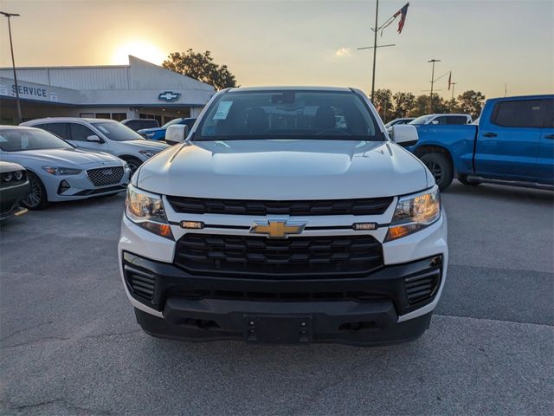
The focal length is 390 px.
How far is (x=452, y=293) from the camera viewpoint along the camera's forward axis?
3.46 metres

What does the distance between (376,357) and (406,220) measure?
1025mm

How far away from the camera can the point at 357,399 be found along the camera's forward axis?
215 cm

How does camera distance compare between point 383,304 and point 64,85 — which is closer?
point 383,304

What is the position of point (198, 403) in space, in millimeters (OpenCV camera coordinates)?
(-428, 1065, 2121)

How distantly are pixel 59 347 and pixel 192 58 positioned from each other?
8107cm

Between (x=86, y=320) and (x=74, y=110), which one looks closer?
(x=86, y=320)

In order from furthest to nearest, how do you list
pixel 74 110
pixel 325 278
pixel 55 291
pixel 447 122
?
pixel 74 110 → pixel 447 122 → pixel 55 291 → pixel 325 278

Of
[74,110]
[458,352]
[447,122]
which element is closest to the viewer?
[458,352]

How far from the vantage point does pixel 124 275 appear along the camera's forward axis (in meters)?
2.19

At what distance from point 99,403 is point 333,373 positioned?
1336mm

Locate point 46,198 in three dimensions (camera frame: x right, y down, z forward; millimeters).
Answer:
(-3916, -154, 6598)

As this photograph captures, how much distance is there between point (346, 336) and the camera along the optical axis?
1991 mm

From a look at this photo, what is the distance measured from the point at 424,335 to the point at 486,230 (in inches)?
136

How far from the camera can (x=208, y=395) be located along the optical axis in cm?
218

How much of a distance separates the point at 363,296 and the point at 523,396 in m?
1.13

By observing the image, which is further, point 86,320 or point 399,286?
point 86,320

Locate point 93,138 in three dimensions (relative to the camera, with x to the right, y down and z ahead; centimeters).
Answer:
(-420, -159, 888)

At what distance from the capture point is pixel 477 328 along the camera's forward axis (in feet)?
9.45

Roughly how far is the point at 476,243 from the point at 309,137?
3.15 meters

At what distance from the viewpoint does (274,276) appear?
192 cm

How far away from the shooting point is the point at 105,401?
7.00 ft

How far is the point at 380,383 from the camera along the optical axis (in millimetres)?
2273
